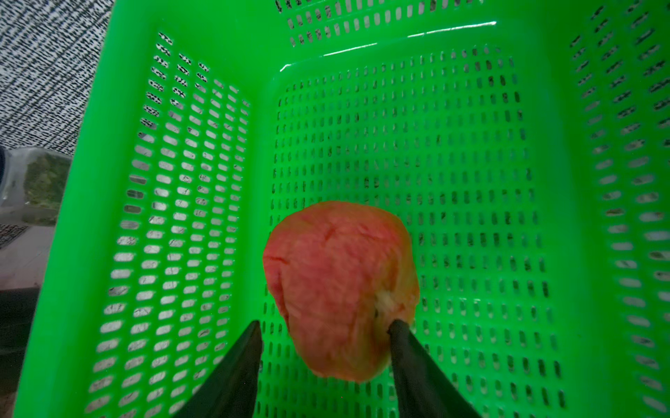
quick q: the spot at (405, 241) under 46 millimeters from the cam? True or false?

False.

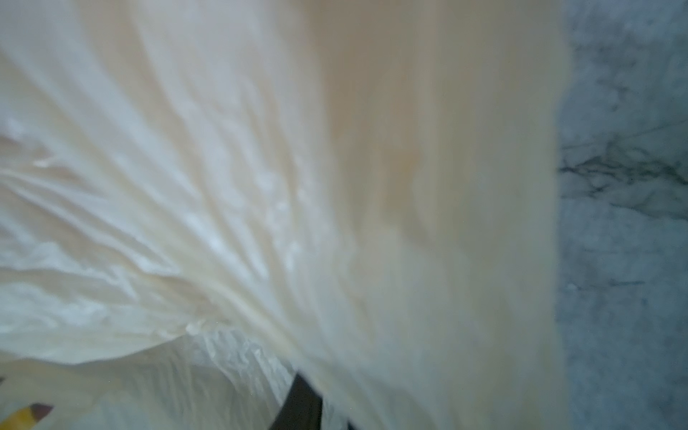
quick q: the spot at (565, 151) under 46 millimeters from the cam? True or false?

False.

